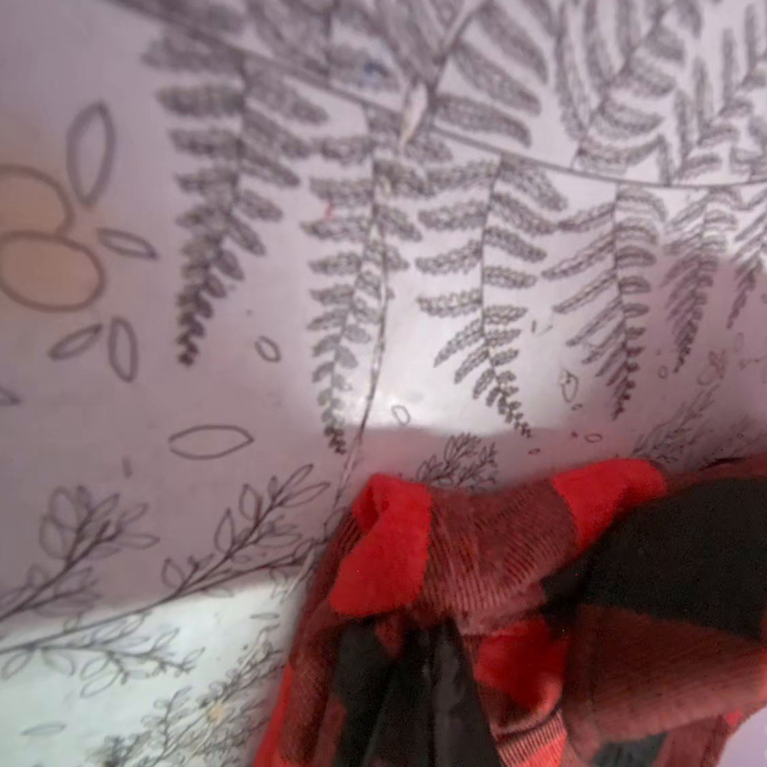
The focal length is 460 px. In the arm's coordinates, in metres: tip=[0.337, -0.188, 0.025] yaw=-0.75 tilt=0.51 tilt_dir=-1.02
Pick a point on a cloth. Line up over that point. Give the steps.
Cloth: pixel (582, 615)
Spot straight below the gripper: (401, 580)
Offset right in the picture ~ 0.030 m
Offset up in the picture ~ 0.000 m
Picture right, in the arm's axes = (cos(yaw), sin(yaw)) = (cos(-0.75), sin(-0.75)) = (0.732, -0.682)
Picture up, in the arm's axes = (-sin(yaw), cos(yaw)) = (0.682, 0.732)
Move = offset right * picture right + offset up * picture up = 0.030 * (0.732, -0.682) + 0.000 * (0.682, 0.732) = (0.022, -0.020) m
Goal = tip + move = (0.337, -0.188) + (0.022, -0.020) = (0.359, -0.208) m
Distance to move = sqrt(0.022**2 + (-0.020)**2) = 0.030 m
Lined up to begin with (within 0.02 m)? 0.030 >= 0.02, so no
